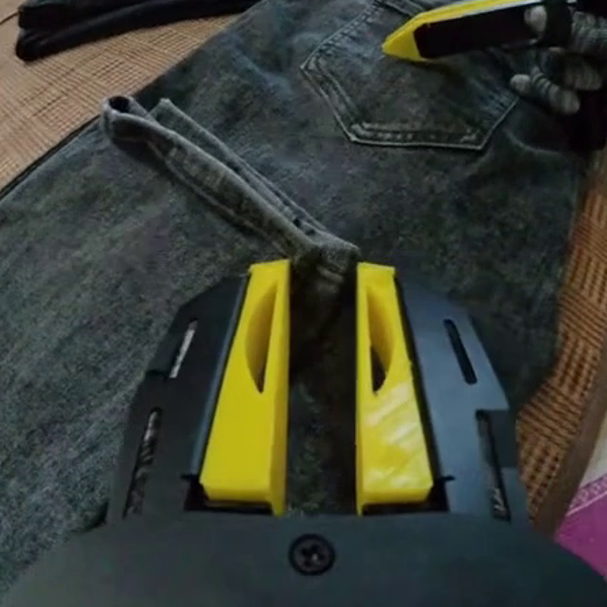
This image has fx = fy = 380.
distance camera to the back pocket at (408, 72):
21.2 centimetres
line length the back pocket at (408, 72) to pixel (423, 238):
12.1 centimetres
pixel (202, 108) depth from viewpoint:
21.2 centimetres
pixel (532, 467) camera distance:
15.1 centimetres
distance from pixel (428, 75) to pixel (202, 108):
14.6 centimetres
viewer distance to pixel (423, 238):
18.1 centimetres
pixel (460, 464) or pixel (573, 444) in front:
pixel (460, 464)
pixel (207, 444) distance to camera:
7.4 centimetres
